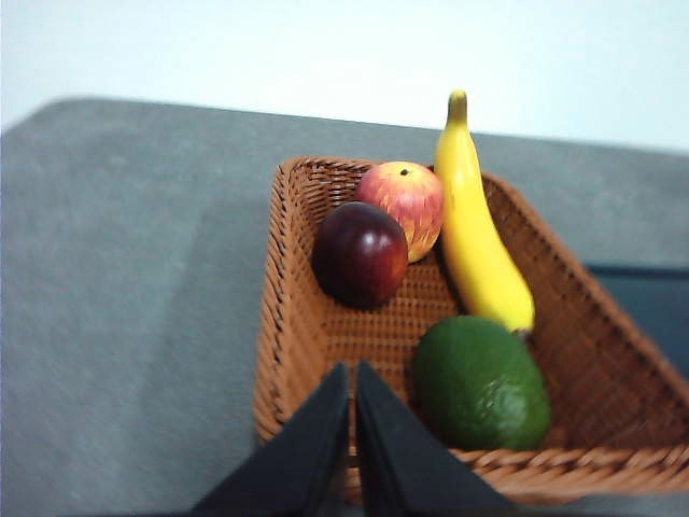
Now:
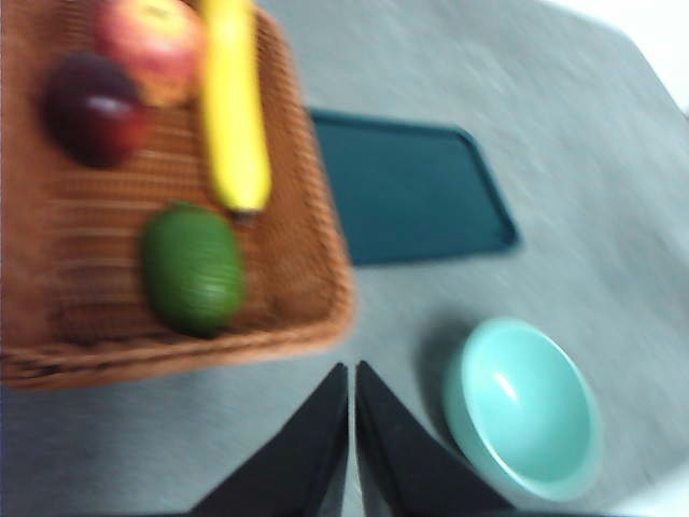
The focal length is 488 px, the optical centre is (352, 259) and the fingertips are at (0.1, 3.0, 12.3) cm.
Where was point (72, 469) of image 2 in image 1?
out of view
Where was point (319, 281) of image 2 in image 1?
[651, 401]
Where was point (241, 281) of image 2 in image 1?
[543, 394]
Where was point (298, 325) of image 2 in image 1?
[644, 449]
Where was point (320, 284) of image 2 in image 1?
[655, 405]
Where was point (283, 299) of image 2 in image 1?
[594, 432]
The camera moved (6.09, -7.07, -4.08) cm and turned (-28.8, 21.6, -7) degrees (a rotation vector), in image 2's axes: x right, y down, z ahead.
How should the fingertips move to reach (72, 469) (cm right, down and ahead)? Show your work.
Same point in image 1: out of view, so can't triangulate
Estimated depth ≈ 25.1 cm
Right of the camera = (x − centre x) × depth / focal length = (72 − 352) × 25.1 / 488 = -14.4 cm
Down from the camera = (y − centre y) × depth / focal length = (469 − 259) × 25.1 / 488 = 10.8 cm
Offset = (right, down, depth) − fingertips = (-14.4, 10.8, 25.1) − (0.1, 3.0, 12.3) = (-14.5, 7.8, 12.8) cm
Between the fingers? no
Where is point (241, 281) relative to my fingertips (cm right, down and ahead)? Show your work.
Same point in image 1: (543, 394)
Lens distortion: small
Corrected for the turn = (543, 394) rotated by (28.8, -21.6, 7) degrees = (344, 150)
Shift in y = 150 − 281 = -131 px
Pixels from centre = 150 − 259 = -109 px
Depth = (focal length × move down − pixels from centre × move ahead) / shift = (488 × (-7.07) − (-109) × (-4.08)) / (-131) = (-3450.16 − 444.72) / (-131) = -3894.88 / (-131) = 29.7 cm
Right of the camera = (x − centre x) × depth / focal length = (241 − 352) × 29.7 / 488 = -6.8 cm
Down from the camera = (y − centre y) × depth / focal length = (281 − 259) × 29.7 / 488 = 1.3 cm
Offset = (right, down, depth) − fingertips = (-6.8, 1.3, 29.7) − (0.1, 3.0, 12.3) = (-6.9, -1.7, 17.4) cm
Between the fingers? no
